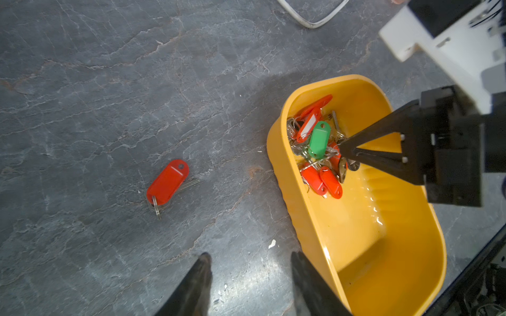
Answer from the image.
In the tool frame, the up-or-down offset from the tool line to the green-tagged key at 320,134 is 0.9 cm up.
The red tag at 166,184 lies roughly 12.3 cm from the fingertips.
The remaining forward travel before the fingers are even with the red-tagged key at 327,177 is 14.2 cm.
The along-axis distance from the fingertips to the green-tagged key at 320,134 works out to 16.5 cm.
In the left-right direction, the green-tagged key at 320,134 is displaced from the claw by 9.3 cm to the right.
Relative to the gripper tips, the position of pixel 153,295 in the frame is lower.
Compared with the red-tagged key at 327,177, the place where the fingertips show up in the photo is lower.
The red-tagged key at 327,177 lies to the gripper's right.
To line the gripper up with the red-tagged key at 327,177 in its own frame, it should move 10.3 cm to the right and 4.0 cm down.
